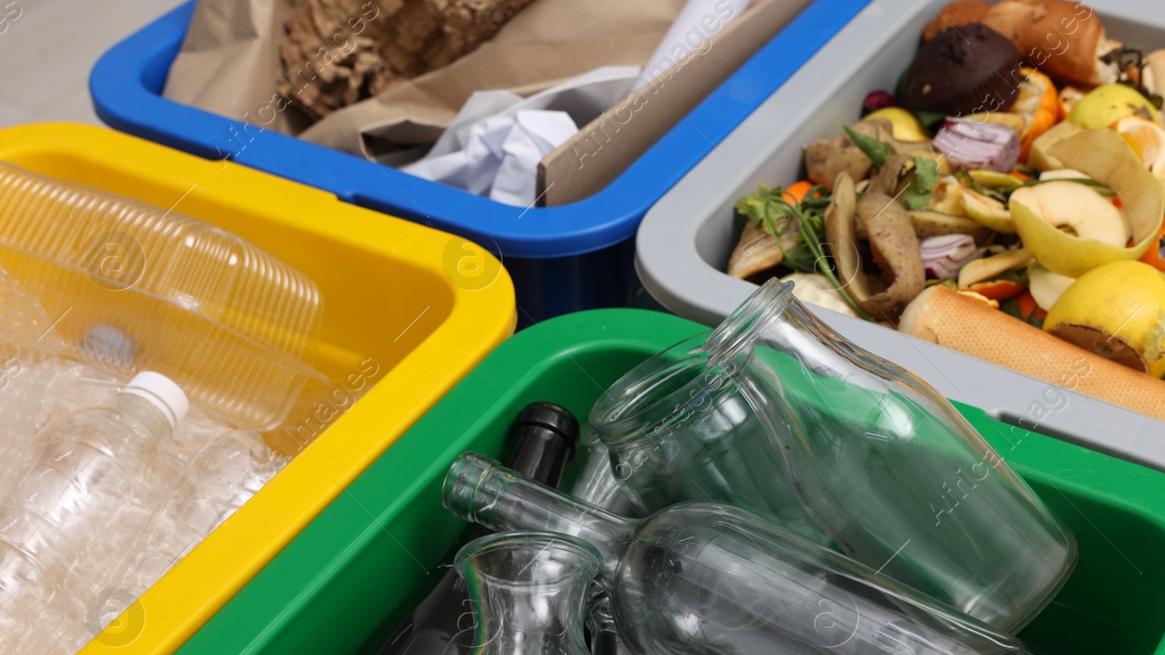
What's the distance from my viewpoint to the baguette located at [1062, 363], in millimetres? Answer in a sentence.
The baguette located at [1062, 363] has a depth from the camera of 814 millimetres.

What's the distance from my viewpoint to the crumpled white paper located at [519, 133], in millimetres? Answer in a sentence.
The crumpled white paper located at [519, 133] has a depth from the camera of 955 millimetres.

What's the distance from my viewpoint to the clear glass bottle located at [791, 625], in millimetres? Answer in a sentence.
The clear glass bottle located at [791, 625] has a depth from the camera of 631 millimetres.

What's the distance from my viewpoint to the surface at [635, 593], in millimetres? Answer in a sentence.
The surface at [635, 593] has a depth from the camera of 641 millimetres.

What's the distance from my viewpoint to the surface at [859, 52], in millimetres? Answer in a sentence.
The surface at [859, 52] has a depth from the camera of 1012 millimetres.

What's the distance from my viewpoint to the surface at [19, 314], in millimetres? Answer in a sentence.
The surface at [19, 314] has a depth from the camera of 898 millimetres.

